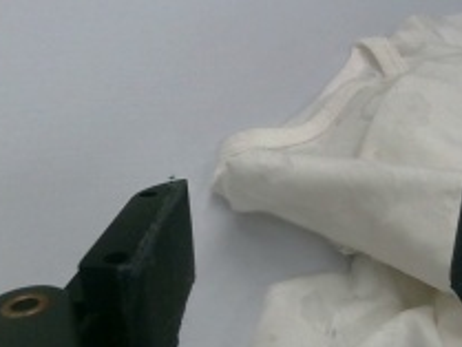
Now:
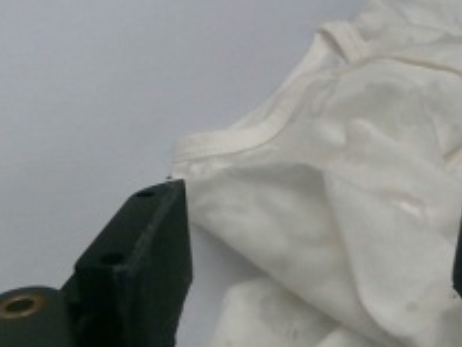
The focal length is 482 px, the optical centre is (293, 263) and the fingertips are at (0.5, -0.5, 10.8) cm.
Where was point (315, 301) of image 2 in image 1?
[356, 300]
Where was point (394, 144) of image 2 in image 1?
[432, 148]
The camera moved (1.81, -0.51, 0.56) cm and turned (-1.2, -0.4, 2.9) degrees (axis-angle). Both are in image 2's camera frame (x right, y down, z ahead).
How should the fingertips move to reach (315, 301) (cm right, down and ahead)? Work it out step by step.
In image 1: (356, 300)
Lens distortion: small
Corrected for the turn = (356, 300) rotated by (1.2, 0.4, -2.9) degrees = (361, 287)
Shift in x = 361 - 315 = 46 px
Pixels from centre = 361 - 293 = 68 px
Depth = (focal length × move right - pixels from centre × move ahead) / shift = (482 × 1.81 - 68 × 0.56) / 46 = (872.42 - 38.08) / 46 = 834.34 / 46 = 18.1 cm
Right of the camera = (x - centre x) × depth / focal length = (315 - 293) × 18.1 / 482 = 0.8 cm
Down from the camera = (y - centre y) × depth / focal length = (301 - 263) × 18.1 / 482 = 1.4 cm
Offset = (right, down, depth) - fingertips = (0.8, 1.4, 18.1) - (0.5, -0.5, 10.8) = (0.3, 1.9, 7.3) cm
Between the fingers? no
